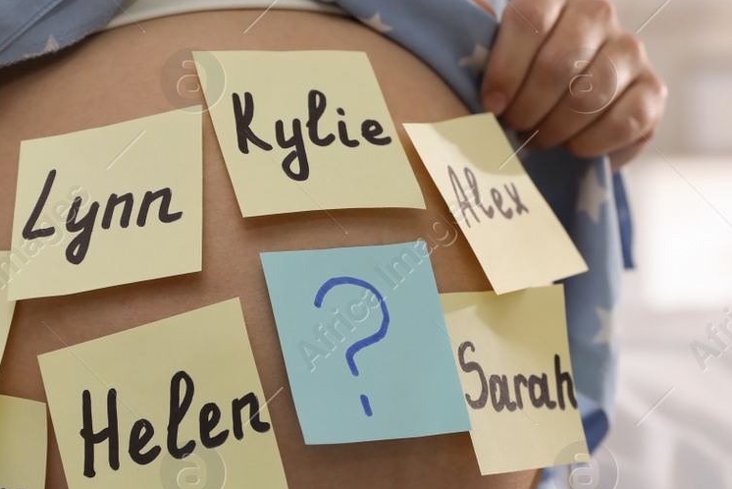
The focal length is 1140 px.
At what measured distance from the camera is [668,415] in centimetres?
113

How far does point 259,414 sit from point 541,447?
0.52 feet

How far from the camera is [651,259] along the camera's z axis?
8.58 feet

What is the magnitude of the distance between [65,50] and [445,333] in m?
0.26

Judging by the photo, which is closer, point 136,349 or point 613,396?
point 136,349

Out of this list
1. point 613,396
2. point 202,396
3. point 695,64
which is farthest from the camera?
point 695,64

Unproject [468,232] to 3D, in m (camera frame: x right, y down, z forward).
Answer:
(0.05, -0.01, 0.60)

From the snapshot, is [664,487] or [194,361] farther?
[664,487]

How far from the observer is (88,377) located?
532 millimetres

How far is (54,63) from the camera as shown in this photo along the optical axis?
623 millimetres

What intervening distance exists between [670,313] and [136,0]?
1066 millimetres

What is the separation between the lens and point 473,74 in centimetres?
71

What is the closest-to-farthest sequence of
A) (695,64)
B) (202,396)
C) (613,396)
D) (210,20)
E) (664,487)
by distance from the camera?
(202,396) → (210,20) → (613,396) → (664,487) → (695,64)

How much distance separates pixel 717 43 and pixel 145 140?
8.27 ft

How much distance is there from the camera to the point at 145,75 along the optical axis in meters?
0.60

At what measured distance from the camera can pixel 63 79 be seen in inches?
24.1

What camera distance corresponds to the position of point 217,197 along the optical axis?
0.56 meters

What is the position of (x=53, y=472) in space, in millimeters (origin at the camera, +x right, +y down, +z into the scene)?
(-148, 108, 541)

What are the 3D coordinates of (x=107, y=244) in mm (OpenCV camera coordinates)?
(-122, 0, 543)

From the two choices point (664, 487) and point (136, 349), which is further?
point (664, 487)

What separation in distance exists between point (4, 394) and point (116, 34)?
20 cm

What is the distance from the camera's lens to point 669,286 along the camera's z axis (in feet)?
8.71

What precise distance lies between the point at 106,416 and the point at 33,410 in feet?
0.12
